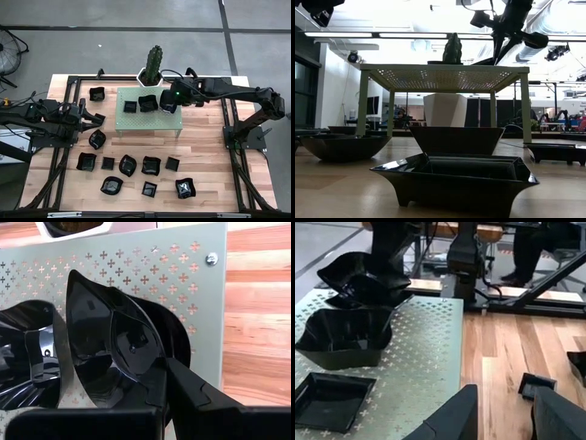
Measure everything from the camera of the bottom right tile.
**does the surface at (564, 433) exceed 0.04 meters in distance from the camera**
yes

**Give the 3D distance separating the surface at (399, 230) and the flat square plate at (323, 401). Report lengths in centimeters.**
23.4 centimeters

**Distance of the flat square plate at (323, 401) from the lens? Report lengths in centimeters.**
27.4 centimeters

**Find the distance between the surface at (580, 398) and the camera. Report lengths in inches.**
19.5 inches

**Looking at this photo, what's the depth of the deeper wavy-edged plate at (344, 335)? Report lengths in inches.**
14.2 inches

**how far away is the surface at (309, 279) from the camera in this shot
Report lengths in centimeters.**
310.7 centimeters

